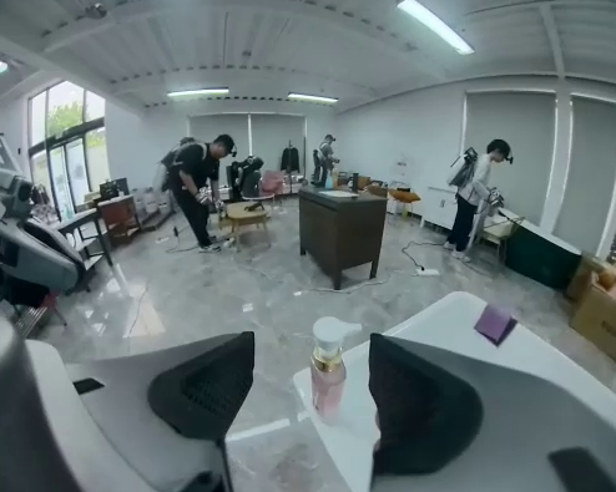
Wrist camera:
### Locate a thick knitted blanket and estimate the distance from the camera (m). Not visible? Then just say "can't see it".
can't see it

